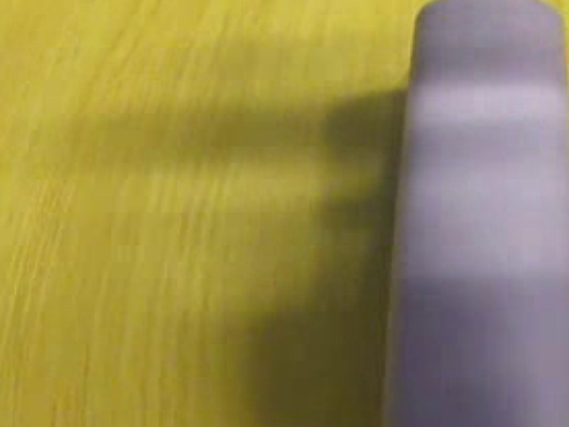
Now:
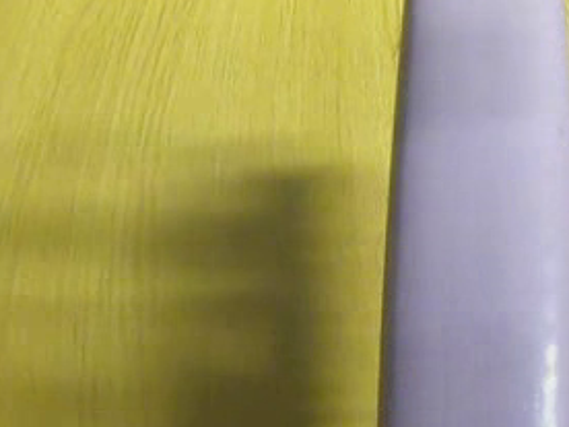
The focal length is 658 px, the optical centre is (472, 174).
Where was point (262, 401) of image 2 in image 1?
out of view
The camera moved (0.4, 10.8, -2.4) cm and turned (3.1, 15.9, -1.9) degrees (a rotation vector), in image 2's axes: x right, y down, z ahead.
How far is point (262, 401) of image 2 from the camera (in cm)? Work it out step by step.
Same point in image 1: out of view, so can't triangulate
Depth ≈ 22.3 cm
